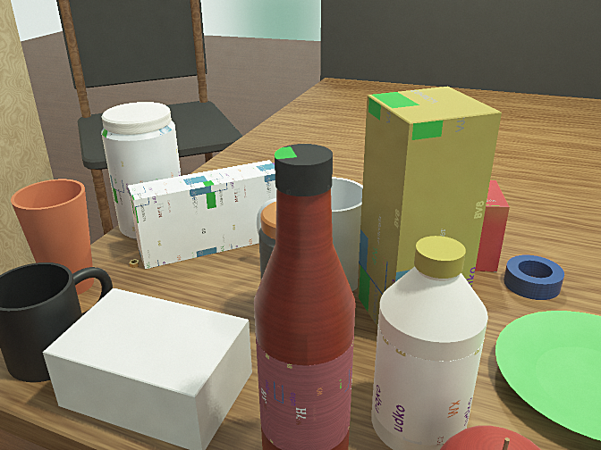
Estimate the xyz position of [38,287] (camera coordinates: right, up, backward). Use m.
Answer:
(-0.236, -0.057, -0.496)

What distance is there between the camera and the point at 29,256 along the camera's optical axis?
1812 millimetres

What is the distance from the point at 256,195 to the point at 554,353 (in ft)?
1.093

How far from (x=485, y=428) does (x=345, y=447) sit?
90 mm

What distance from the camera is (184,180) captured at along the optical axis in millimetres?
612

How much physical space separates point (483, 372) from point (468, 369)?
12.1 cm

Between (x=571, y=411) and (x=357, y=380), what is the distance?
16.1 centimetres

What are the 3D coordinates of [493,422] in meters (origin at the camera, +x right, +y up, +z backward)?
(0.144, -0.149, -0.429)

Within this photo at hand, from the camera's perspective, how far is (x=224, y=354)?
410 mm

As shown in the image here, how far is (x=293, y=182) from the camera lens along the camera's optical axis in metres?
0.280

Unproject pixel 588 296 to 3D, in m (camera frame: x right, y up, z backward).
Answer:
(0.282, -0.071, -0.568)

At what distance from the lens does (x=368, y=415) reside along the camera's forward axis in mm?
434

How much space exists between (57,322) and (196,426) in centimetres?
15.2

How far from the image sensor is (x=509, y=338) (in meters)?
0.489

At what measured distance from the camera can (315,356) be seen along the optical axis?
31.6 centimetres

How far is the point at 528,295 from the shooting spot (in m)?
0.564

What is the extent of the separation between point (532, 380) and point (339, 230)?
205mm

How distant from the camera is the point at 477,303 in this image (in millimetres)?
364
